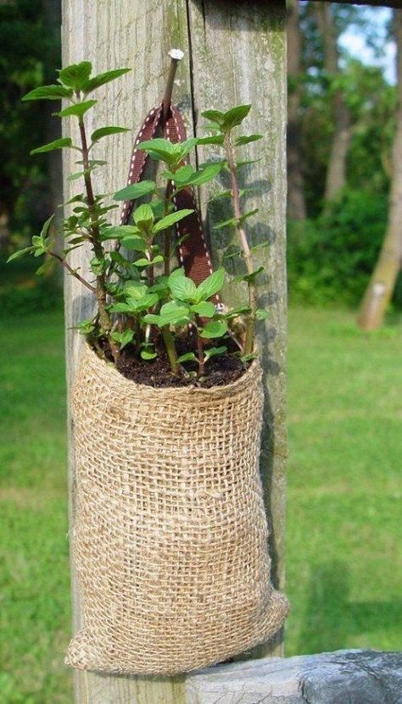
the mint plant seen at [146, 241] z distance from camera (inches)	32.3
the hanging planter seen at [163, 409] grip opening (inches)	4.6
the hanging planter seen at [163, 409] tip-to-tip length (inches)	14.8
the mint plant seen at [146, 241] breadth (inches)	6.1
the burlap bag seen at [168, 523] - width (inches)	4.7
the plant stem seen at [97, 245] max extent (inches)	6.0
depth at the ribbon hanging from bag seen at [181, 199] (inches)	34.0
